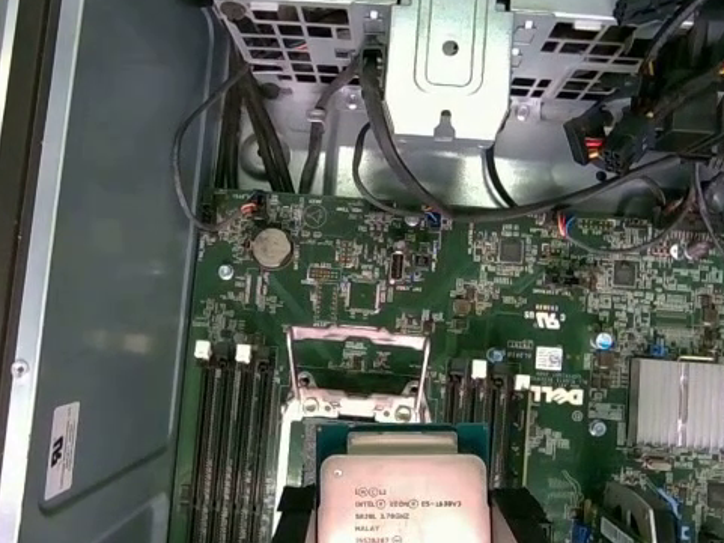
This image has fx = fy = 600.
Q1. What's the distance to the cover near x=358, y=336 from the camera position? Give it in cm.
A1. about 30.6 centimeters

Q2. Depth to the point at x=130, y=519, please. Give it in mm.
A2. about 263 millimeters

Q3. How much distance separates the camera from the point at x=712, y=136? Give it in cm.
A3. about 23.7 centimeters

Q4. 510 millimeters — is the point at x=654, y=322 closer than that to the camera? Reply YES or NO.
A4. YES

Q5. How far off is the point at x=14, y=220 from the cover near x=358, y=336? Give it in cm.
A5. about 17.7 centimeters

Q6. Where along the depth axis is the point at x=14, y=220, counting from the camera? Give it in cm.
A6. about 16.4 centimeters

